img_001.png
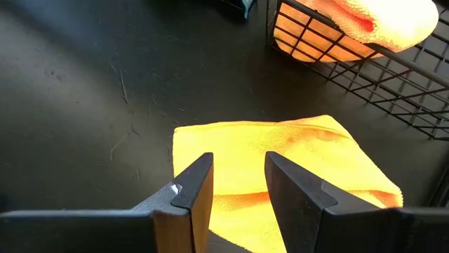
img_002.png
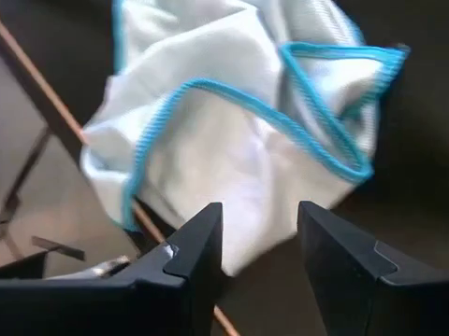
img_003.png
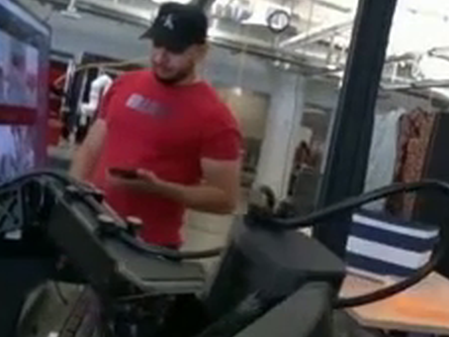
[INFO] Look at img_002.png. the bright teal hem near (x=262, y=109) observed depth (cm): 15
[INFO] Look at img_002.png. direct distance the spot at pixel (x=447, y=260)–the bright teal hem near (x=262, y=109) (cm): 11
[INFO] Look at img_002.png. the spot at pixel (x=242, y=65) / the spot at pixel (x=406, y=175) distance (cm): 10
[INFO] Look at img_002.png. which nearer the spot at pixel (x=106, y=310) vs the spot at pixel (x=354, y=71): spot at pixel (x=106, y=310)
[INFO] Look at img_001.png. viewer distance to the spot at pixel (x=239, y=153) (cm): 25
